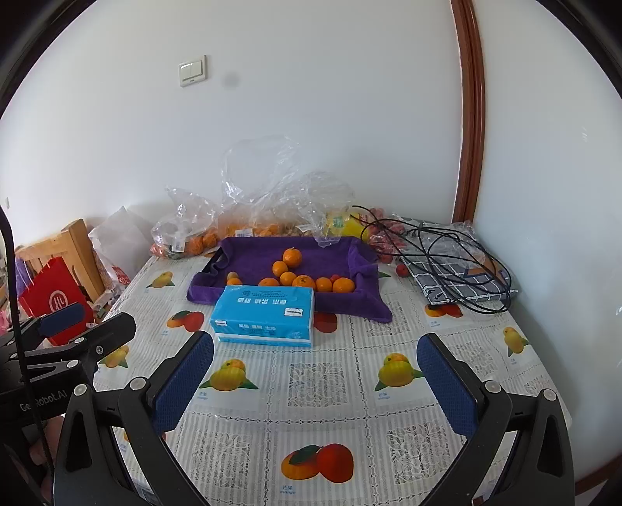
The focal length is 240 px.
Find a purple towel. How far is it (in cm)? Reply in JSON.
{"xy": [251, 257], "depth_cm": 56.9}
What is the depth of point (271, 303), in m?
0.354
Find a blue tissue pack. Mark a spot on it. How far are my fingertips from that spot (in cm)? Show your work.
Where the fingertips would meet: pixel (317, 331), depth ≈ 12.9 cm
Blue tissue pack: pixel (253, 315), depth ≈ 33.6 cm
Forward = object depth - fingertip depth = 33.6 - 12.9 = 20.7 cm
Right of the fingertips ≈ -9.1 cm
Down from the fingertips ≈ 3.7 cm
Distance = √(forward² + right² + down²) = √(20.7² + (-9.1)² + 3.7²) = 22.9 cm
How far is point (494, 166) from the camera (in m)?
0.484
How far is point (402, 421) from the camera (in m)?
0.241
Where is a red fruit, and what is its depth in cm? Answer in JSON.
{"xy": [193, 322], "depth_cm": 39.7}
